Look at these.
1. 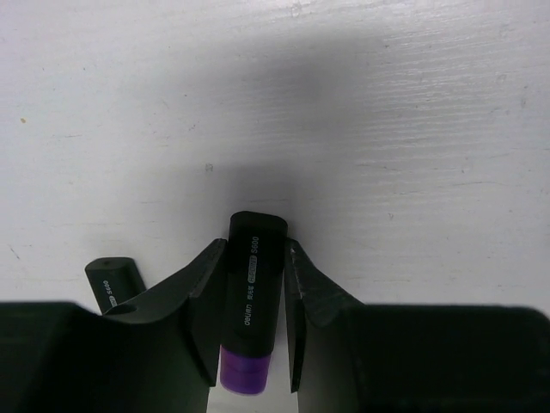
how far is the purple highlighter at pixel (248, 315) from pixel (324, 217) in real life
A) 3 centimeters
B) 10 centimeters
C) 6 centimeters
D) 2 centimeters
C) 6 centimeters
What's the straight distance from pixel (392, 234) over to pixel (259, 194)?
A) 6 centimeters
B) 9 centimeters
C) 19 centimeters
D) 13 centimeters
A) 6 centimeters
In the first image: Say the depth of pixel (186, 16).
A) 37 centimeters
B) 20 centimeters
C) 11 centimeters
C) 11 centimeters
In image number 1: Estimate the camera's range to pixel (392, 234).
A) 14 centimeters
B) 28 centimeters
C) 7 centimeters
A) 14 centimeters
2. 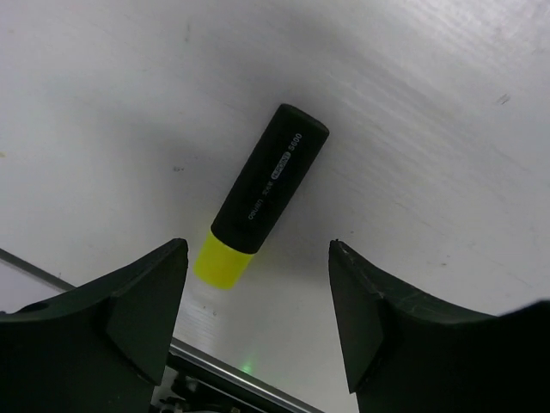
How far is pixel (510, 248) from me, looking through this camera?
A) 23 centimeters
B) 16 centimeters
B) 16 centimeters
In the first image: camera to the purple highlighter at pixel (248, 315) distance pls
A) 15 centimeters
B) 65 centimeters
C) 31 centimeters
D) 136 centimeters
A) 15 centimeters
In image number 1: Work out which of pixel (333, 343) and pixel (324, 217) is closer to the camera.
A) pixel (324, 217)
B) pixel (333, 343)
B) pixel (333, 343)
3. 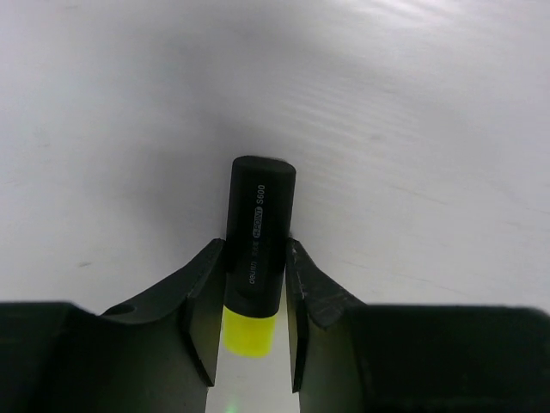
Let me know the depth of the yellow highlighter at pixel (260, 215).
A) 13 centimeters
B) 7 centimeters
A) 13 centimeters
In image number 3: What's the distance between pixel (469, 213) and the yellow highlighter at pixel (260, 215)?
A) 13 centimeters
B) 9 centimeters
B) 9 centimeters
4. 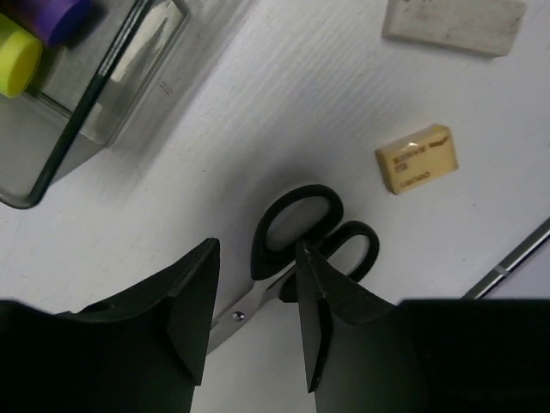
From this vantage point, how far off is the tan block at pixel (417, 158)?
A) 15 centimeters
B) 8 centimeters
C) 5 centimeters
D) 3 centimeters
A) 15 centimeters
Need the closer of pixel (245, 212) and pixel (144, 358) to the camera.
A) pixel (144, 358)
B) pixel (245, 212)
A) pixel (144, 358)
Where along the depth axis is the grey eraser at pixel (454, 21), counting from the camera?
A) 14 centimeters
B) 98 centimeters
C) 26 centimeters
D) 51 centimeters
A) 14 centimeters
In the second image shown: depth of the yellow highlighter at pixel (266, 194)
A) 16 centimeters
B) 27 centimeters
A) 16 centimeters
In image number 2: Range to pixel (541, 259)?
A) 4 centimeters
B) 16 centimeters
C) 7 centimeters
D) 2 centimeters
B) 16 centimeters
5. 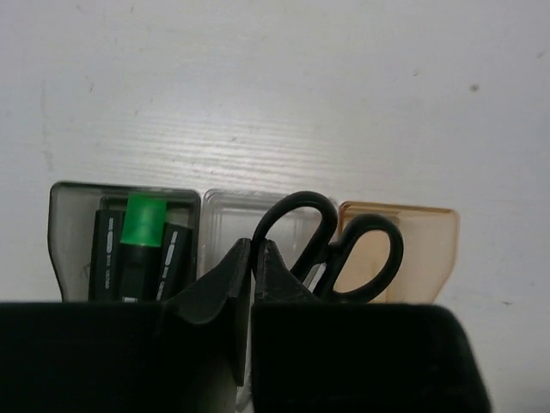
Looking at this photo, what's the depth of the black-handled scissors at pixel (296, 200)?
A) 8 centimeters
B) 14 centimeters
B) 14 centimeters
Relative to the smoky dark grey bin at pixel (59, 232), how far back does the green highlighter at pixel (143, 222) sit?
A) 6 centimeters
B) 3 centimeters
B) 3 centimeters
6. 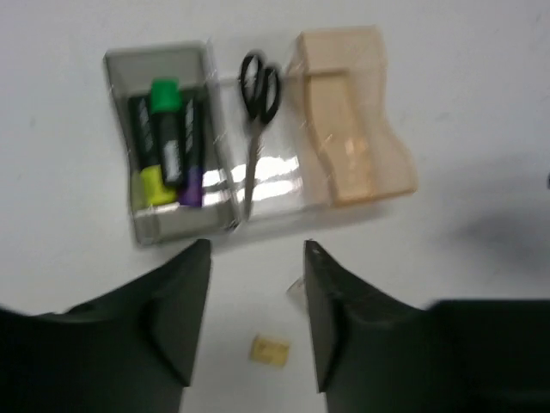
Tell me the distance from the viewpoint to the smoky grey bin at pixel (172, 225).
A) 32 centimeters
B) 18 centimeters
A) 32 centimeters
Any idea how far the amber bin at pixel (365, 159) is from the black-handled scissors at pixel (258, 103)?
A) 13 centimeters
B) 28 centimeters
A) 13 centimeters
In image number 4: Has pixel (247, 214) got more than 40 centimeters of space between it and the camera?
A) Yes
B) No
B) No
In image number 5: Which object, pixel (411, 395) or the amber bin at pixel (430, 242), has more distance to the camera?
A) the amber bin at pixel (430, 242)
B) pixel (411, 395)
A) the amber bin at pixel (430, 242)
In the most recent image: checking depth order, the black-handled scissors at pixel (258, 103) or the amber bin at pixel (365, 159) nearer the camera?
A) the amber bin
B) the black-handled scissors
B) the black-handled scissors
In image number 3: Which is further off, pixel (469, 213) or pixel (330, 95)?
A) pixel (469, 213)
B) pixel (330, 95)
A) pixel (469, 213)
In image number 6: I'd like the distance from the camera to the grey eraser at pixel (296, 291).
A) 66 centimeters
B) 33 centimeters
B) 33 centimeters
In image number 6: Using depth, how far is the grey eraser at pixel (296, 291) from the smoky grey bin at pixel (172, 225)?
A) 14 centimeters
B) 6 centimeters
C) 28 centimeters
A) 14 centimeters
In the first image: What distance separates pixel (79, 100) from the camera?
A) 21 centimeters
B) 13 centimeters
B) 13 centimeters
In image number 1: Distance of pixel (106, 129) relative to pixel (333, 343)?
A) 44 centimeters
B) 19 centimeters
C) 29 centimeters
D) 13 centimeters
D) 13 centimeters
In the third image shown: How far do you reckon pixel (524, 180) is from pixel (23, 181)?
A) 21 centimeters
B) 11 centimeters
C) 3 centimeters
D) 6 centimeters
A) 21 centimeters
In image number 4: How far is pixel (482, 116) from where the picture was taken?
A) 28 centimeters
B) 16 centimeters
B) 16 centimeters
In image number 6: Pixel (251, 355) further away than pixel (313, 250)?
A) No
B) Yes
B) Yes
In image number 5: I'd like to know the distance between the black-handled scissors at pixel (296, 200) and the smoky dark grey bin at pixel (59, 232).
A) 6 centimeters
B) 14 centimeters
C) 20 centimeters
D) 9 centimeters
B) 14 centimeters
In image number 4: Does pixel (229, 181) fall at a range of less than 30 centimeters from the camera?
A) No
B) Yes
B) Yes
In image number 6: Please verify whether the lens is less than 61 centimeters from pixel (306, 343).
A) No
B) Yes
B) Yes
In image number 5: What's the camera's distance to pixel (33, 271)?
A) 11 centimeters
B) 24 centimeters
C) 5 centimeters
B) 24 centimeters
